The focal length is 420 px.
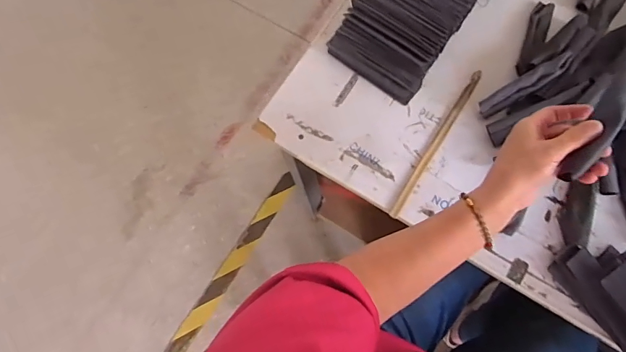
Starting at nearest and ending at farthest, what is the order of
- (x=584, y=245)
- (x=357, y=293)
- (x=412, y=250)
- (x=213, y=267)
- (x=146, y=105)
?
(x=357, y=293) < (x=412, y=250) < (x=584, y=245) < (x=213, y=267) < (x=146, y=105)

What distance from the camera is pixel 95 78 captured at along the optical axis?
5.195ft

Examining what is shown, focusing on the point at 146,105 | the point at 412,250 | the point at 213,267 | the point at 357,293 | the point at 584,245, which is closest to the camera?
the point at 357,293

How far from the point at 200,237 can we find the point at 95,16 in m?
0.953

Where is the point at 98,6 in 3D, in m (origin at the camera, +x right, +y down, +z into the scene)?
(-0.803, -0.646, 1.696)

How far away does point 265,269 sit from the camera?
1.367 meters

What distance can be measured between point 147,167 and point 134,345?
567mm

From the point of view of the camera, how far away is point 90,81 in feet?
5.171

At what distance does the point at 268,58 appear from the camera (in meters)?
1.569

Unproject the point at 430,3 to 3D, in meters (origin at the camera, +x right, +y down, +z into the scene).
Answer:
(0.181, -0.263, 0.629)

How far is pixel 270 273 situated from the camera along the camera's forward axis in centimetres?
136.2

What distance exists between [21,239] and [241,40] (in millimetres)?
1004

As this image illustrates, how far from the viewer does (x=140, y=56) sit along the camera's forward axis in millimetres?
1617

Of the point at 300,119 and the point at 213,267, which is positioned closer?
the point at 300,119

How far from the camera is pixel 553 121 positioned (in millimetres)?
446

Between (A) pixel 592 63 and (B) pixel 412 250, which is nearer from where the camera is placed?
(B) pixel 412 250

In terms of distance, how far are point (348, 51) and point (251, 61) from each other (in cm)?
99.1

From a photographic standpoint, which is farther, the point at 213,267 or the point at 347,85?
the point at 213,267

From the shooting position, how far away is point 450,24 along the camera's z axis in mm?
622

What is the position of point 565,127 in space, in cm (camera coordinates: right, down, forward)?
(28.0, -5.3, 44.0)

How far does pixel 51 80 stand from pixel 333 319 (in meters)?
1.673

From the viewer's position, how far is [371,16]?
645 millimetres

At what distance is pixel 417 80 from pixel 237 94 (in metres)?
1.035
